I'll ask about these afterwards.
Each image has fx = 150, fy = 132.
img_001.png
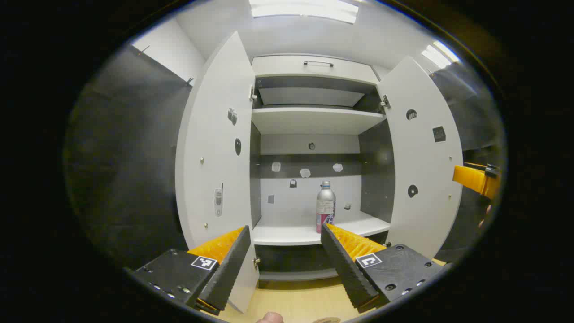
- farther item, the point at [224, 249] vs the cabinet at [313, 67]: the cabinet at [313, 67]
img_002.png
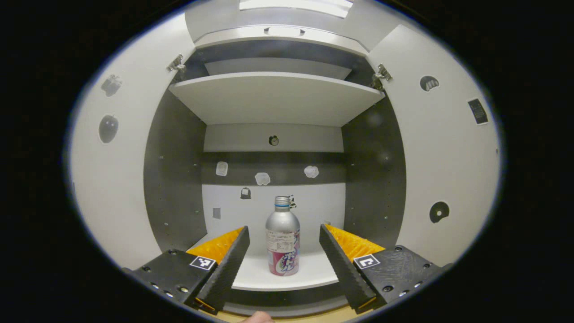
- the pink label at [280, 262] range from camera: 0.20 m
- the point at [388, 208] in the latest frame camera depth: 0.25 m
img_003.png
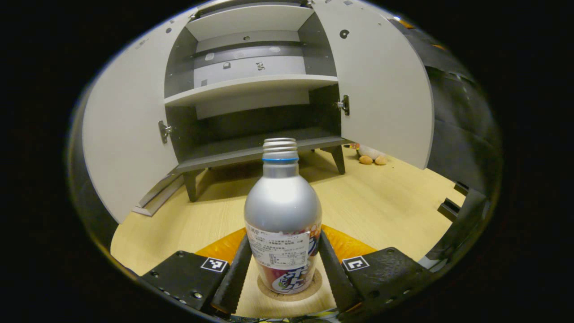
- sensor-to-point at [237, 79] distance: 0.24 m
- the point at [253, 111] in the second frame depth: 0.36 m
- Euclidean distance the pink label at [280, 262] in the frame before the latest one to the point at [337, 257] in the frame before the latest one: 0.16 m
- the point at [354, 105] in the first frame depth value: 0.60 m
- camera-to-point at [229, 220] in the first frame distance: 0.22 m
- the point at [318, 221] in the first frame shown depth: 0.41 m
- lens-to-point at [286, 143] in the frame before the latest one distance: 0.45 m
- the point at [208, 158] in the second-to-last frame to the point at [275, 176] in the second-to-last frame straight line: 0.22 m
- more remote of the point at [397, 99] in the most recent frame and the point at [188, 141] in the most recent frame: the point at [188, 141] in the most recent frame
